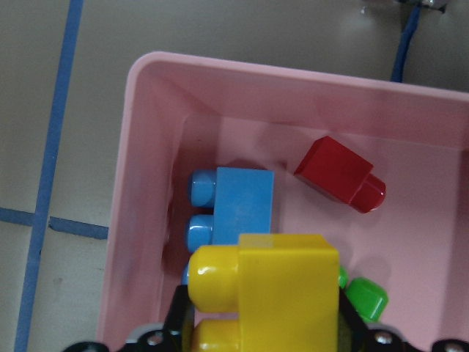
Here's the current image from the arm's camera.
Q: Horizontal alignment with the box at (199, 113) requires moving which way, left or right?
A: Left.
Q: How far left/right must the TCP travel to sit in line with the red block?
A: Right: 0.051 m.
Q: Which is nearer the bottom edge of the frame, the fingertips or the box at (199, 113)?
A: The fingertips.
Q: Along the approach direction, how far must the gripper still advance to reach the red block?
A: 0.075 m.
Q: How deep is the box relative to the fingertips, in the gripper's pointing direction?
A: 0.107 m.
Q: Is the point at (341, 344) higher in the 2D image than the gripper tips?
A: No.
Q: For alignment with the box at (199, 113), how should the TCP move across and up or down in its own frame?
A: Left: 0.041 m, up: 0.094 m.
